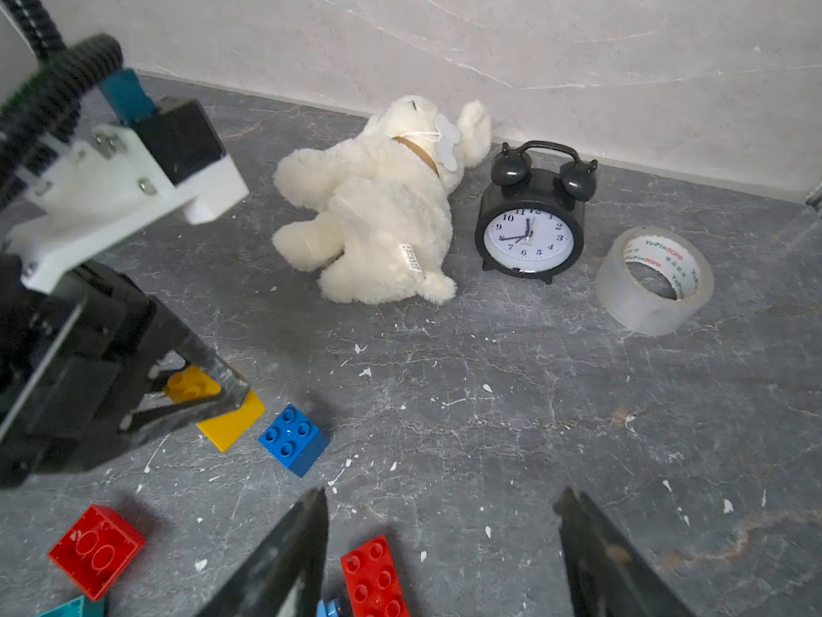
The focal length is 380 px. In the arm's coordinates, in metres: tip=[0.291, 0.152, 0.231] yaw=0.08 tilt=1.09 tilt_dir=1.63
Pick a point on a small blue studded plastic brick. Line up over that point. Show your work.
Small blue studded plastic brick: pixel (291, 439)
Going straight down, the gripper lands at: (433, 558)
Error right in the image ≈ -0.106 m
Error up in the image ≈ 0.063 m
Image right, in the arm's axes = (cos(yaw), sin(yaw)) = (cos(0.08), sin(0.08)) = (0.997, 0.080)
Image up, in the arm's axes = (-sin(yaw), cos(yaw)) = (-0.080, 0.997)
Move = error right × image right + error up × image up = -0.106 × (0.997, 0.080) + 0.063 × (-0.080, 0.997) = (-0.111, 0.054) m
Goal = tip + move = (0.291, 0.152) + (-0.111, 0.054) = (0.180, 0.206) m
Distance to move = √((-0.111)² + 0.054²) = 0.123 m
Lined up before the move (within 0.02 m)? 0.123 ≥ 0.02, so no
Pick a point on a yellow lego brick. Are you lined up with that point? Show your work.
Yellow lego brick: pixel (190, 385)
Going straight down, the gripper lands at: (433, 558)
Error right in the image ≈ -0.131 m
Error up in the image ≈ 0.061 m
Image right, in the arm's axes = (cos(yaw), sin(yaw)) = (cos(0.08), sin(0.08)) = (0.997, 0.080)
Image up, in the arm's axes = (-sin(yaw), cos(yaw)) = (-0.080, 0.997)
Move = error right × image right + error up × image up = -0.131 × (0.997, 0.080) + 0.061 × (-0.080, 0.997) = (-0.135, 0.050) m
Goal = tip + move = (0.291, 0.152) + (-0.135, 0.050) = (0.156, 0.202) m
Distance to move = √((-0.135)² + 0.050²) = 0.144 m
Lined up (within 0.02 m)? 0.144 ≥ 0.02, so no
